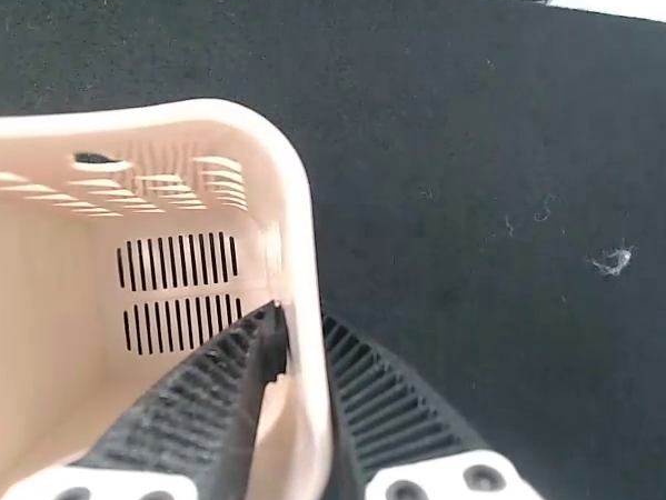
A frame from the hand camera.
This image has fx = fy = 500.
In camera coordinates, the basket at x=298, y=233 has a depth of 113 millimeters.
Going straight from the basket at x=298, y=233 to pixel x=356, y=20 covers 220 millimeters.
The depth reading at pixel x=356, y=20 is 290 millimeters.
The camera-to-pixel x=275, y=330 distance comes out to 121 millimeters.
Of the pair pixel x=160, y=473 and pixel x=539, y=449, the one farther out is pixel x=539, y=449.
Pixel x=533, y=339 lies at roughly 247 millimeters from the camera.
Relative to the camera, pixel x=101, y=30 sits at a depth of 280 millimeters.
